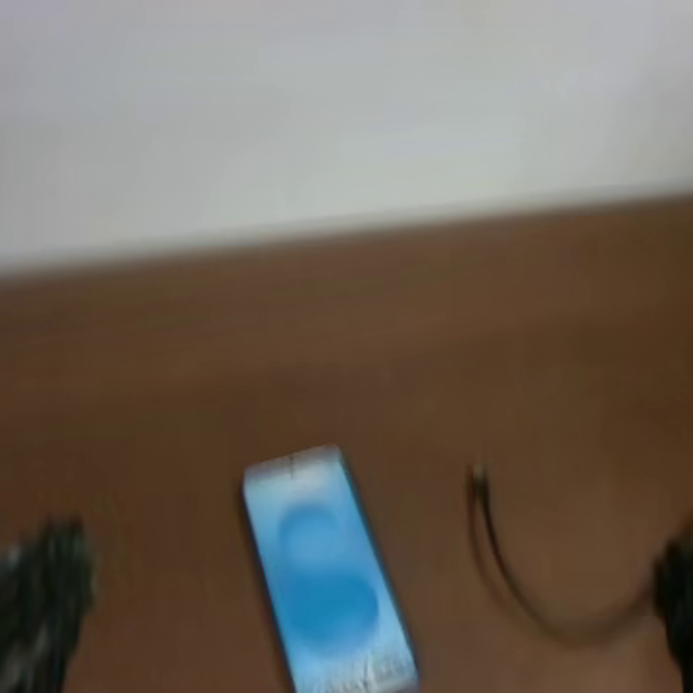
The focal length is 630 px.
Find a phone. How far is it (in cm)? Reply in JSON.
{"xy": [330, 590], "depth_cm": 41.1}
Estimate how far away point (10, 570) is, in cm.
7.7
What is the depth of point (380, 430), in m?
0.498
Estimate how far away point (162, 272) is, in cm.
57.6
